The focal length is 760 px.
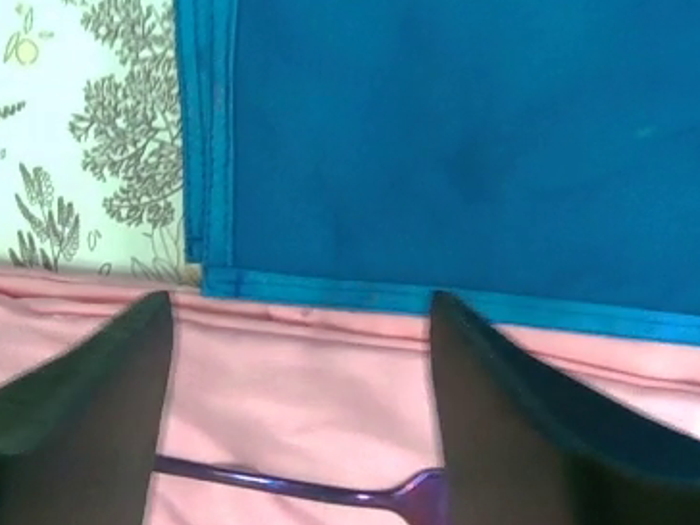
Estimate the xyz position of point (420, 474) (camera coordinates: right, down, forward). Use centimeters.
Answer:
(2.2, 6.6, 24.2)

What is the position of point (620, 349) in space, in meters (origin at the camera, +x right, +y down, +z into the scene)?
(0.076, 0.024, 0.219)

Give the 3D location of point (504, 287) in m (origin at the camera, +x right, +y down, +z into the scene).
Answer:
(0.044, 0.007, 0.222)

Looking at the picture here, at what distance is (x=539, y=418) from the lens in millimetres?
88

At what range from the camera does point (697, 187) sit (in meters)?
0.209

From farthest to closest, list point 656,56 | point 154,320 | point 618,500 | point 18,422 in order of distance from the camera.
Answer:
point 656,56 > point 154,320 > point 18,422 > point 618,500

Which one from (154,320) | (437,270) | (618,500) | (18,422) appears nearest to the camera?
(618,500)

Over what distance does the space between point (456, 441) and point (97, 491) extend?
0.057m

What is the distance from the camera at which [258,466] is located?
0.246 m

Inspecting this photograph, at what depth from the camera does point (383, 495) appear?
0.805 feet

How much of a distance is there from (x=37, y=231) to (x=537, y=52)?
0.532ft

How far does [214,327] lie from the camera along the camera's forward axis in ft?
0.731

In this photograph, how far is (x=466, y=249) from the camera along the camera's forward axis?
0.725 feet

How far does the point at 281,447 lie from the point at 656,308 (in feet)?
0.391

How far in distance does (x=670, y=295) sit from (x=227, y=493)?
15.0 cm

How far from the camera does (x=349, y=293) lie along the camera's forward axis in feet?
0.736

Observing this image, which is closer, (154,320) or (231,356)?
(154,320)

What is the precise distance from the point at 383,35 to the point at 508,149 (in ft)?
0.155

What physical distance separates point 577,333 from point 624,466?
0.515ft

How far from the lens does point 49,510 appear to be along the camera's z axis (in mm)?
79

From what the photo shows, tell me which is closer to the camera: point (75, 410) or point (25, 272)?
point (75, 410)

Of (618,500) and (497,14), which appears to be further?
(497,14)

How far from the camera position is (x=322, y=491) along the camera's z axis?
246mm
